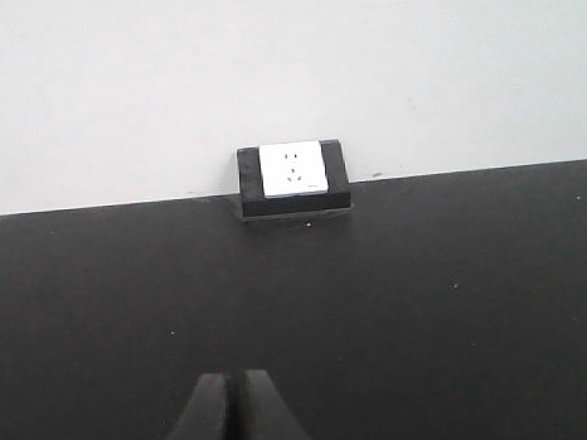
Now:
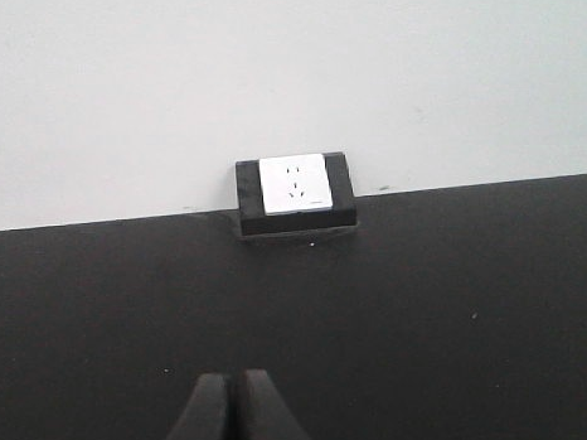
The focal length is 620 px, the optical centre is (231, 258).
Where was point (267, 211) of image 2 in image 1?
[267, 194]
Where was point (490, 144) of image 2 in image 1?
[478, 132]
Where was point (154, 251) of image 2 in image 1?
[160, 231]
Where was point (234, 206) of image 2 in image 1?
[236, 190]
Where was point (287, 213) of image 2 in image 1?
[286, 196]
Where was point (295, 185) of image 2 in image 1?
[293, 171]
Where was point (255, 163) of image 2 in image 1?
[255, 149]
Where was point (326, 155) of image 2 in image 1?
[323, 142]
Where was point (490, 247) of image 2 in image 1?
[474, 227]
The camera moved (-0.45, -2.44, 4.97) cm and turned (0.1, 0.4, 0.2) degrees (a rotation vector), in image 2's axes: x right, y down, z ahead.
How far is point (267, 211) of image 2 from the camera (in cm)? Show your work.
In image 1: (267, 194)
Lens distortion: small
With the camera's turn undone = (267, 194) rotated by (-0.1, -0.4, -0.2) degrees = (262, 195)
Disparity in y = 195 - 211 = -16 px
Pixels from centre = 195 - 258 = -63 px
Depth = (focal length * move down - pixels from centre * move ahead) / disparity = (620 * (-2.44) - (-63) * 4.97) / (-16) = (-1512.8 - (-313.11)) / (-16) = -1199.69 / (-16) = 75.0 cm
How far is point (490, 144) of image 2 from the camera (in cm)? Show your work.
In image 1: (478, 132)
Lens distortion: small
With the camera's turn undone = (478, 132) rotated by (-0.1, -0.4, -0.2) degrees = (472, 133)
Disparity in x = 472 - 490 = -18 px
Pixels from centre = 472 - 231 = 241 px
Depth = (focal length * move right - pixels from centre * move ahead) / disparity = (620 * (-0.45) - 241 * 4.97) / (-18) = (-279 - 1197.77) / (-18) = -1476.77 / (-18) = 82.0 cm
